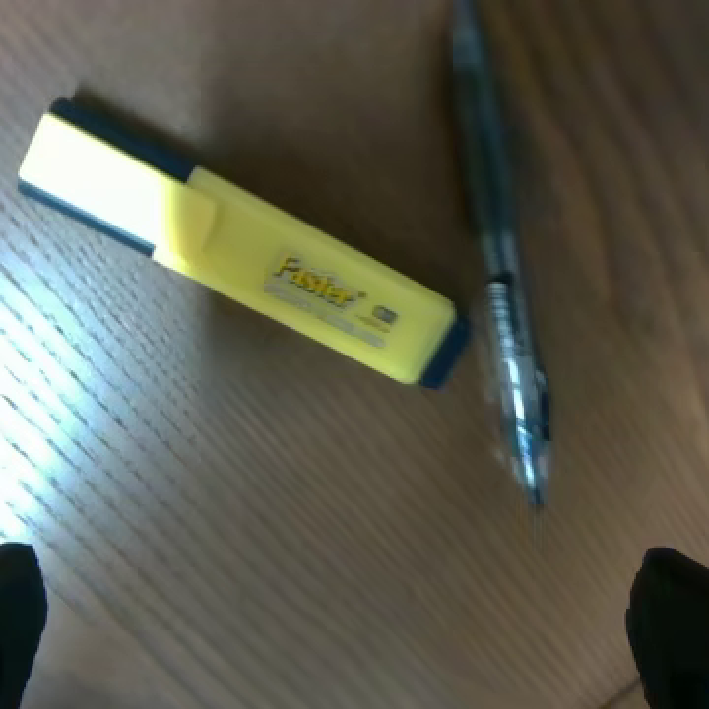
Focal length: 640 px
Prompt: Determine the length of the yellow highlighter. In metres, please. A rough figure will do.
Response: 0.12 metres

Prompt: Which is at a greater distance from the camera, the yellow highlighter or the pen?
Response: the pen

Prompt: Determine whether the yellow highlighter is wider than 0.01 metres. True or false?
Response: true

